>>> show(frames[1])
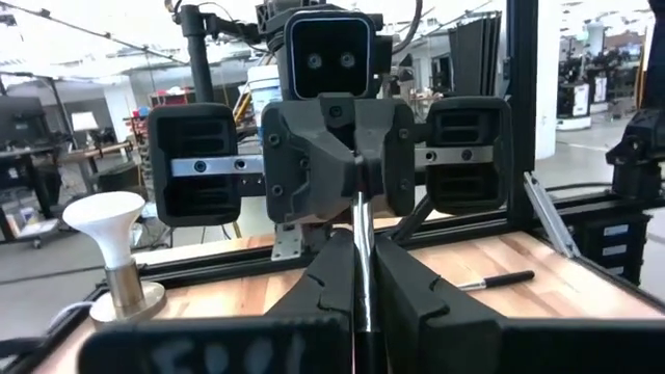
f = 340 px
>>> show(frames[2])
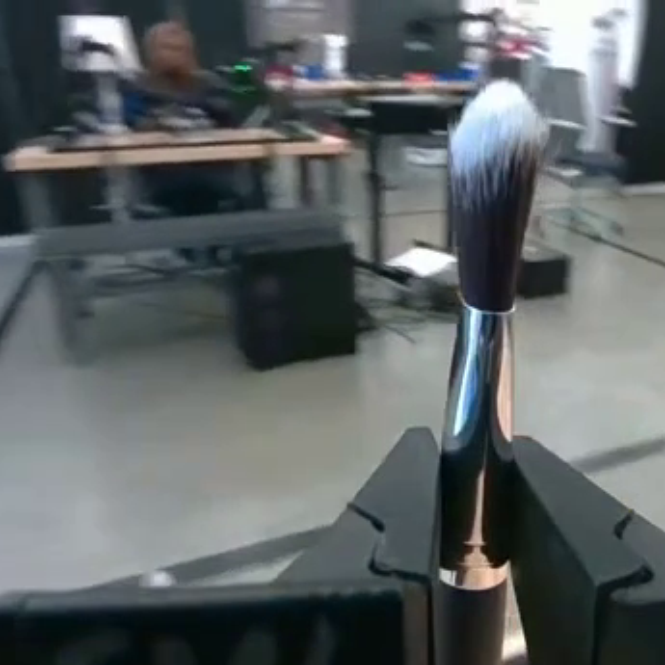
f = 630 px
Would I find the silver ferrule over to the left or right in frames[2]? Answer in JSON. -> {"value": "right"}
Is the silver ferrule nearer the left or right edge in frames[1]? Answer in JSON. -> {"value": "left"}
